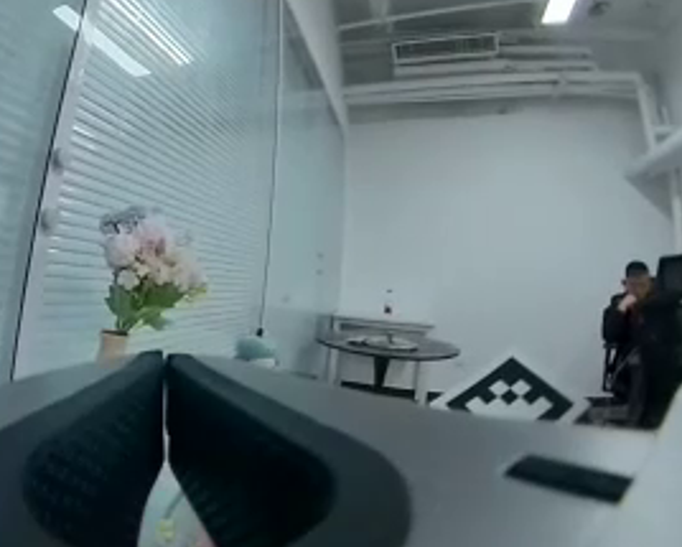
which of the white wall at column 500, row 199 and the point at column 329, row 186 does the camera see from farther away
The white wall at column 500, row 199.
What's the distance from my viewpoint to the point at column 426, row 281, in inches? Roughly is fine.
Approximately 141 inches.
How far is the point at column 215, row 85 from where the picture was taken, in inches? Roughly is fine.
Approximately 37 inches.
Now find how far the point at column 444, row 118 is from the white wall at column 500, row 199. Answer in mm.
Approximately 888 millimeters.
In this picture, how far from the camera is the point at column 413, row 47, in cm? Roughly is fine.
Approximately 326 centimeters.
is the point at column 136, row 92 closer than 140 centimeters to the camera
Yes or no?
Yes.
